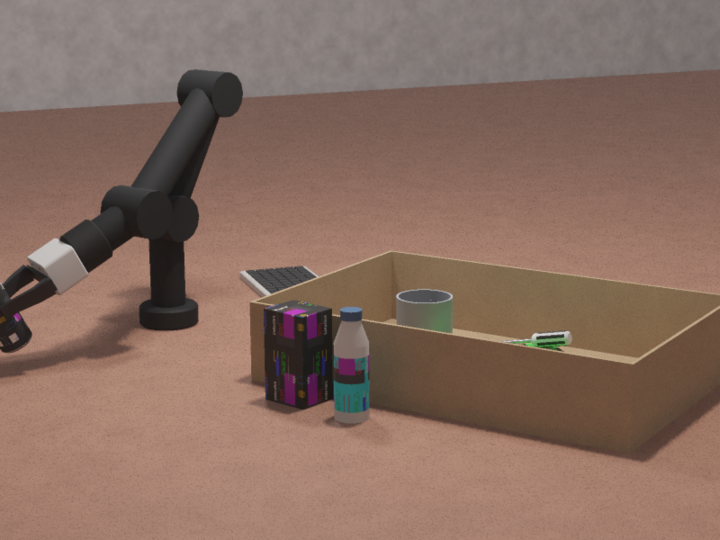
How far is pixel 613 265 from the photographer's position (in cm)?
295.4

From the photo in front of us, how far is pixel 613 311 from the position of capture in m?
2.347

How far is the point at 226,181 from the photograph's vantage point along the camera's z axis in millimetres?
3893

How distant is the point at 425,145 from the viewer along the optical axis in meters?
4.466

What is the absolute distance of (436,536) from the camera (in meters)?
1.686

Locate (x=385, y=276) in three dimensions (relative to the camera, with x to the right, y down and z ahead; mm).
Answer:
(43, 11, 2537)

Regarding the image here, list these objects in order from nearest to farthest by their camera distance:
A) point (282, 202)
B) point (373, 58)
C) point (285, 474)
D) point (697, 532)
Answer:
1. point (697, 532)
2. point (285, 474)
3. point (282, 202)
4. point (373, 58)

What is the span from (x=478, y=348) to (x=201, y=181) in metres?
1.979

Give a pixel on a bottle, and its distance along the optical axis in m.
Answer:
(351, 368), 2.040 m

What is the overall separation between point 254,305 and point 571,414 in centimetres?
51.4

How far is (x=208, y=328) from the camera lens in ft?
8.303

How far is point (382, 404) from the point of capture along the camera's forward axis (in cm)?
213.0

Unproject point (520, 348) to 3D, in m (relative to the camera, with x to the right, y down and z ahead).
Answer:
(0.212, 0.104, 1.993)

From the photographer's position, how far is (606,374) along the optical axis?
1933 millimetres

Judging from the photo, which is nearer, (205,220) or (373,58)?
(205,220)

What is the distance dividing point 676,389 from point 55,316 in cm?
110.6

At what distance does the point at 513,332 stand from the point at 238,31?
3.327 metres

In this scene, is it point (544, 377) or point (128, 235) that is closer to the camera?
point (544, 377)
